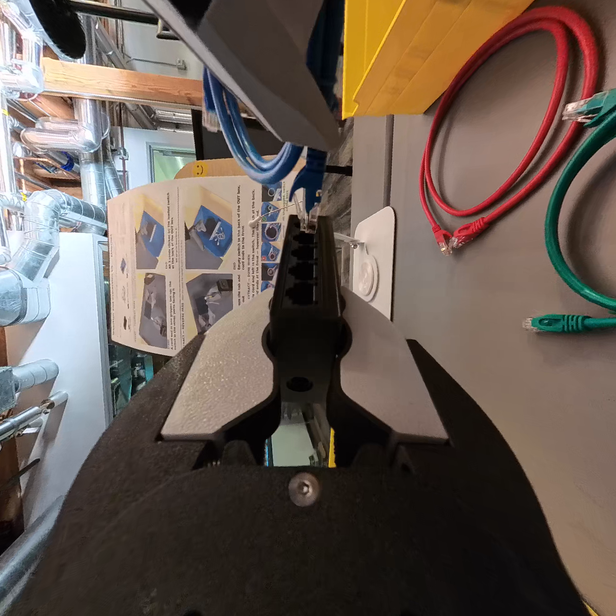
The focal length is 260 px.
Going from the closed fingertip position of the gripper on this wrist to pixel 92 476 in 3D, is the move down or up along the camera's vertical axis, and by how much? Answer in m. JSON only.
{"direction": "down", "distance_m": 0.044}

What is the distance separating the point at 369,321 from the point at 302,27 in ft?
0.290

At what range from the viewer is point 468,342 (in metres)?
0.260

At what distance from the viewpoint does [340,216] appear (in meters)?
2.974

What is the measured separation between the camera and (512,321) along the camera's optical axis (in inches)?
8.46

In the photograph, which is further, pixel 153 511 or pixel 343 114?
pixel 343 114

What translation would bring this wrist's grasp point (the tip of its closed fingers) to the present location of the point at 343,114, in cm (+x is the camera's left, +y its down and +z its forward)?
(-4.5, -23.1, 17.6)

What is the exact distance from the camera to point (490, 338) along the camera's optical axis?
23.5cm

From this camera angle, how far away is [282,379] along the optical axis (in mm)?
102

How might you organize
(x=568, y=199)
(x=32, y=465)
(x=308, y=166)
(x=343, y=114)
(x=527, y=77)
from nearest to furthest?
1. (x=308, y=166)
2. (x=568, y=199)
3. (x=527, y=77)
4. (x=343, y=114)
5. (x=32, y=465)

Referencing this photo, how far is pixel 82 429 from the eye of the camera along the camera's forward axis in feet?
8.175

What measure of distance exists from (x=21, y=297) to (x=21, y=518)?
2187 millimetres

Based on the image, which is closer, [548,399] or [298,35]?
[298,35]

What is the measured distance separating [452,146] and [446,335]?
207mm

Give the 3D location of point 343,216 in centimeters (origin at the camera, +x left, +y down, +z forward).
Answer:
(-39.5, -101.1, 285.2)

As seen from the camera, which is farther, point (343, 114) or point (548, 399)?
point (343, 114)

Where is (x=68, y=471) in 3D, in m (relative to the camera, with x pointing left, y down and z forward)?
(2.316, 1.580, 2.503)

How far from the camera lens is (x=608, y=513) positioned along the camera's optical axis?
0.510 feet

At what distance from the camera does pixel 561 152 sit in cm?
17.5

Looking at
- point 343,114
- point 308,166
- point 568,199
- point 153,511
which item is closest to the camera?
point 153,511

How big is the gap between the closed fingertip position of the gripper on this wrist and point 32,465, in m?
3.617

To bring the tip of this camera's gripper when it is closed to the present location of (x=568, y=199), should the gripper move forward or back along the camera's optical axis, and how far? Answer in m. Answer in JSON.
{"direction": "forward", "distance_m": 0.032}

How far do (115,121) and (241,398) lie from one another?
4785 millimetres

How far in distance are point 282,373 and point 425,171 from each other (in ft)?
1.034

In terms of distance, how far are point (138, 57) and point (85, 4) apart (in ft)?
12.320

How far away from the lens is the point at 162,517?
4.5cm

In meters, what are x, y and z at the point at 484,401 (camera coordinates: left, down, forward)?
(-0.165, 0.087, 0.241)
